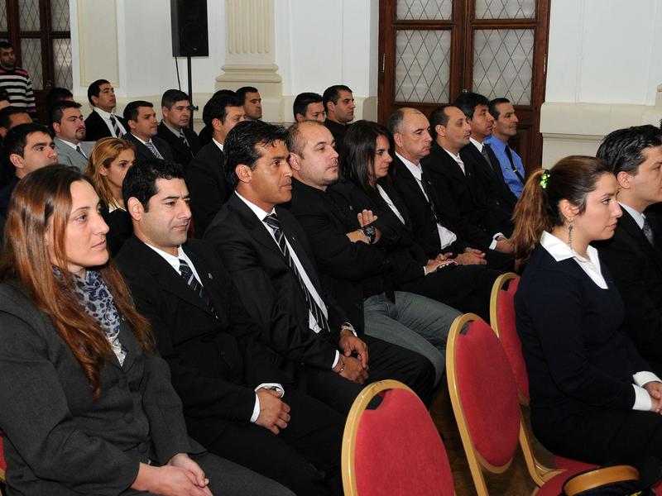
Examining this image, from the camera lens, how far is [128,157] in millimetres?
3771

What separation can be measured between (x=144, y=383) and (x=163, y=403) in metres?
0.08

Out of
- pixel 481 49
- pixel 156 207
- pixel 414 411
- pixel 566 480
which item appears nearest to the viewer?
pixel 414 411

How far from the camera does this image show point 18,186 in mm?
1807

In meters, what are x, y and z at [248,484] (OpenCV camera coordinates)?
(-0.22, 0.63, 1.97)

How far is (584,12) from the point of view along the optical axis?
20.7 ft

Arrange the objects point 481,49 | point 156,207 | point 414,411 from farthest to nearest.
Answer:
1. point 481,49
2. point 156,207
3. point 414,411

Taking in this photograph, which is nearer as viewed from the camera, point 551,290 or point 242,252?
point 551,290

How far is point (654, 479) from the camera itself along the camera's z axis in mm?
1733

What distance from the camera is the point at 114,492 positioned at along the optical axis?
1.77 m

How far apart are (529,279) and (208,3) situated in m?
6.19

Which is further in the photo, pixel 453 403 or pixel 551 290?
pixel 551 290

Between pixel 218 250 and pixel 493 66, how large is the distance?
5.10 meters

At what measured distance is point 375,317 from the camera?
3.28 m

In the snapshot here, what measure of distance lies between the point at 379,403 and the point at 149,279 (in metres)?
0.99

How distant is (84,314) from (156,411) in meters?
0.37

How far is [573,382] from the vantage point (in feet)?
7.01

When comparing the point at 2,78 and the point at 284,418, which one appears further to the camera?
the point at 2,78

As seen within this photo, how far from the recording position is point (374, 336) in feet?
10.4

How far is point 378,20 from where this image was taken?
728 centimetres

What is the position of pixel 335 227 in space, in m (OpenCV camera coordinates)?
(0.02, -0.09, 3.26)

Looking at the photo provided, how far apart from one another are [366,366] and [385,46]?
16.8 ft

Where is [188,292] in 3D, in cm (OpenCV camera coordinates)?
(-45, 14, 234)
